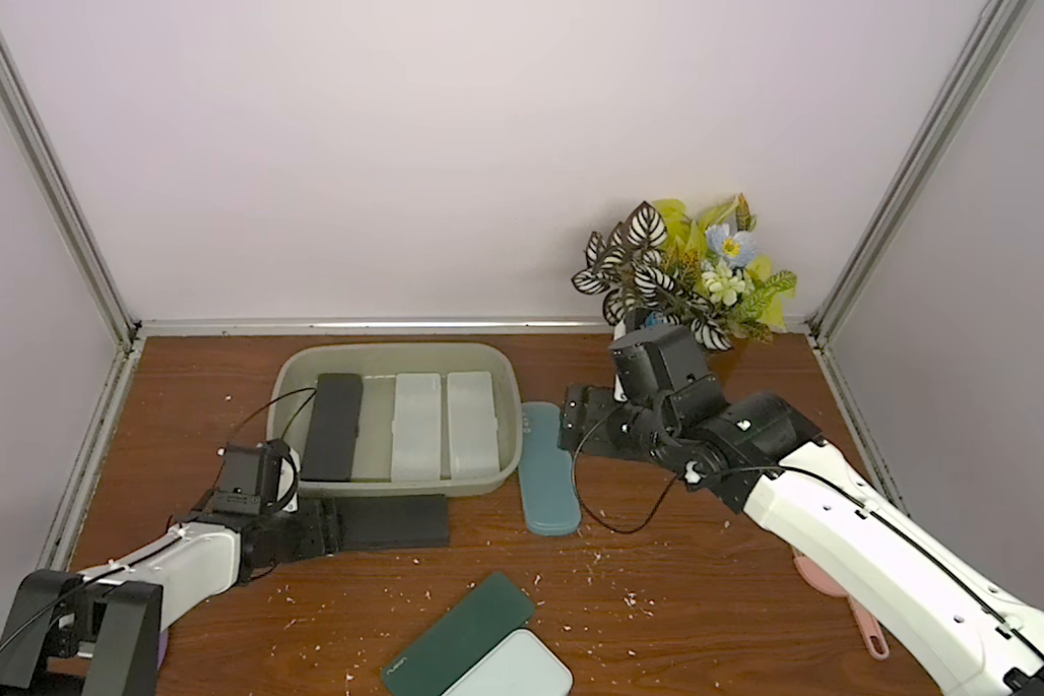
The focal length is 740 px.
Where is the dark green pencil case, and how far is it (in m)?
(480, 624), 0.898 m
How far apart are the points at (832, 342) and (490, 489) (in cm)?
68.7
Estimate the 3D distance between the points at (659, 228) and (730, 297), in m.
0.128
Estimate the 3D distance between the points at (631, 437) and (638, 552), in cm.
37.6
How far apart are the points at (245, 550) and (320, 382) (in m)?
0.465
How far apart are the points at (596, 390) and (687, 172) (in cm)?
55.7
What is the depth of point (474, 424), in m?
1.076
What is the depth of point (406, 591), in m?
0.938
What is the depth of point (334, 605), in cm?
93.1
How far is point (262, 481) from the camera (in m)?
0.779
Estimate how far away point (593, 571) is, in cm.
95.5
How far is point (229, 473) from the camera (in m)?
0.766
